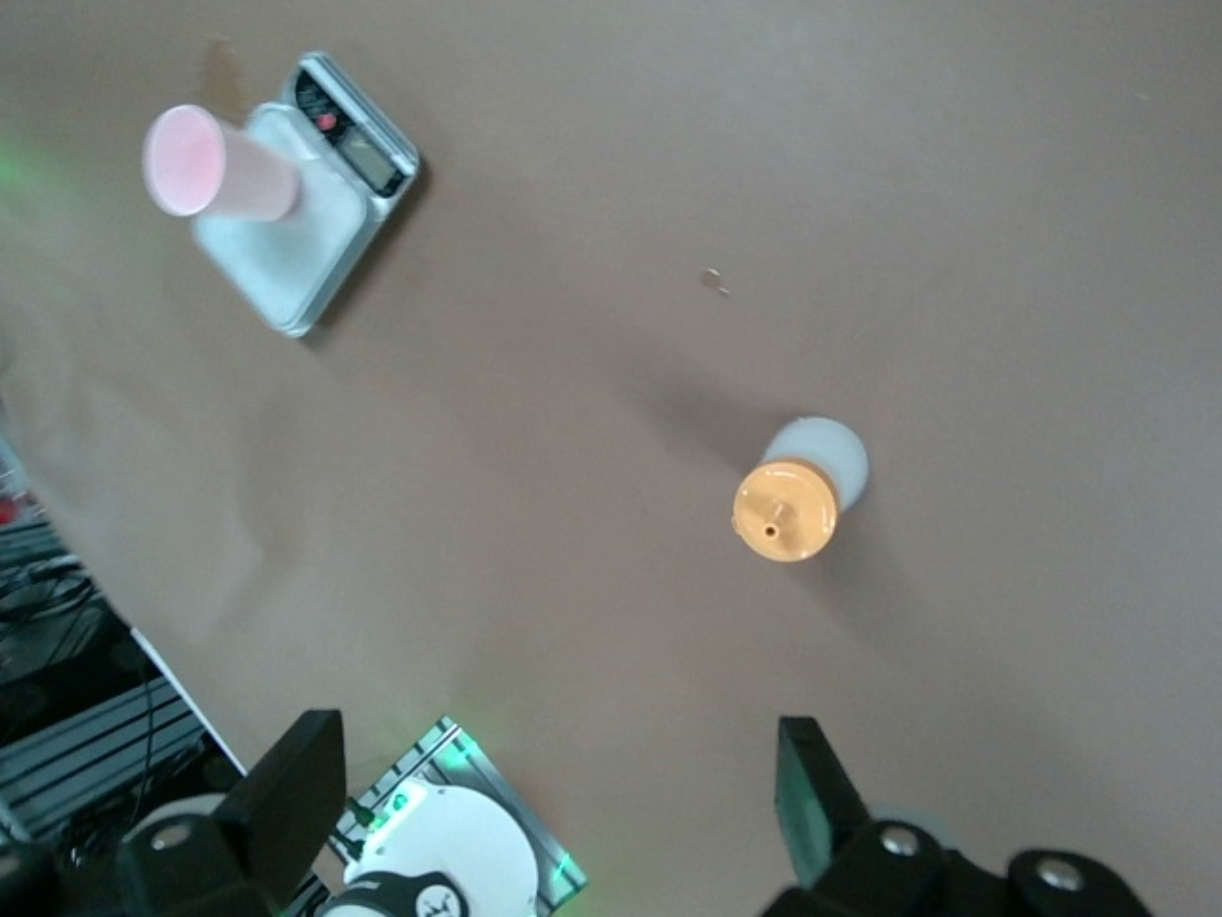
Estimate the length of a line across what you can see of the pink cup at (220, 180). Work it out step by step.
Physical span ≈ 6.5 cm
Edges: (218, 214), (224, 122)
Apparent span = √((224 − 218)² + (214 − 122)²) = 92 px
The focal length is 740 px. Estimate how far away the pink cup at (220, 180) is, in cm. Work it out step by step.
Distance from the camera = focal length × physical span ÷ apparent span = 740 × 6.5 ÷ 92 = 52.3 cm
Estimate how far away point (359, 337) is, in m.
0.653
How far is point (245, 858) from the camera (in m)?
0.112
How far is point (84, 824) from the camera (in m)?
1.261
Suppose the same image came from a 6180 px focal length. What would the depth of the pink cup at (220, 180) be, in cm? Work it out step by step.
Distance from the camera = focal length × physical span ÷ apparent span = 6180 × 6.5 ÷ 92 = 436.6 cm
